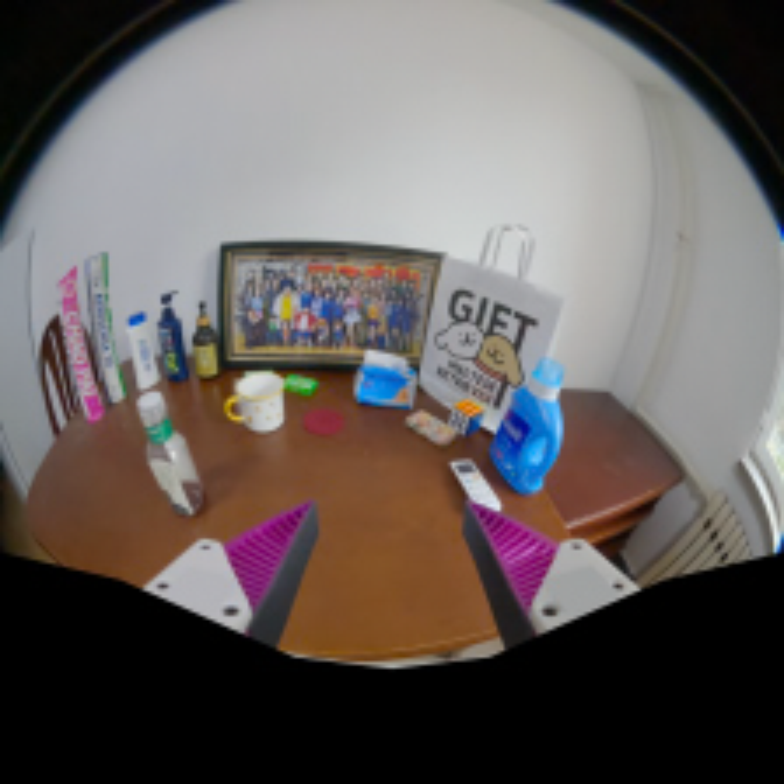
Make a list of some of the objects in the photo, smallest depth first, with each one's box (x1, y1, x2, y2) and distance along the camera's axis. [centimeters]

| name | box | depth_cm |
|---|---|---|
| clear glass bottle | [136, 392, 203, 514] | 30.9 |
| blue detergent bottle | [490, 357, 564, 494] | 48.6 |
| white remote control | [452, 458, 500, 511] | 52.6 |
| white mug | [224, 371, 284, 434] | 52.8 |
| white blue bottle | [126, 312, 161, 392] | 54.1 |
| dark blue pump bottle | [158, 290, 189, 382] | 58.8 |
| white gift bag | [420, 224, 564, 430] | 61.4 |
| red round coaster | [304, 410, 343, 434] | 62.9 |
| brown bottle | [192, 301, 220, 378] | 64.3 |
| blue tissue pack | [354, 364, 416, 410] | 70.0 |
| framed group photo | [220, 242, 444, 368] | 73.3 |

